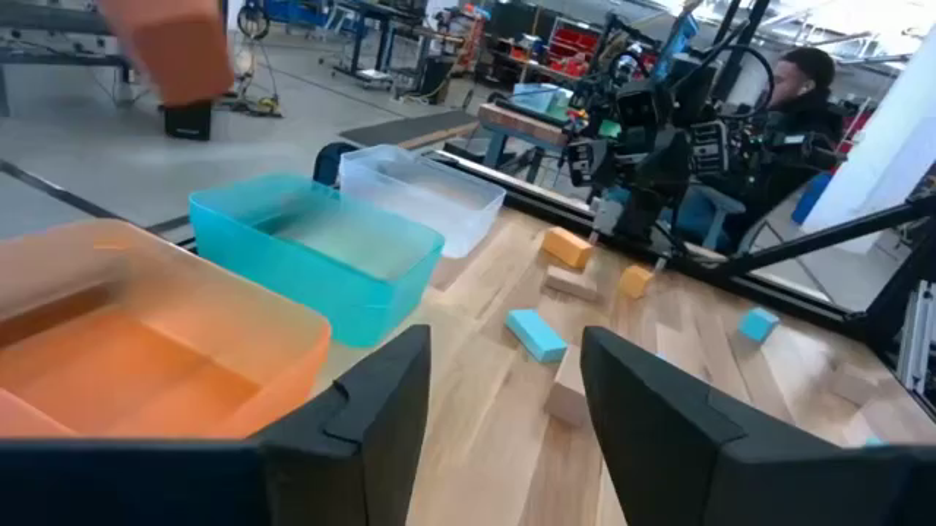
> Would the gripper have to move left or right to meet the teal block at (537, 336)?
I'd say right.
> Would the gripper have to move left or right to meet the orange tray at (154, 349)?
I'd say left.
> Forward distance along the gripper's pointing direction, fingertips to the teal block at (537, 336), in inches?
About 11.2 in, forward only.
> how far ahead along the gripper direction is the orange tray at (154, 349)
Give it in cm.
About 17.4 cm, forward only.
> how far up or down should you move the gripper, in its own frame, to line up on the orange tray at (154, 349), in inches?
Go 4.0 in down.
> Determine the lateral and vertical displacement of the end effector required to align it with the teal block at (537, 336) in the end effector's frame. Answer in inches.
It's 1.9 in right and 5.9 in down.
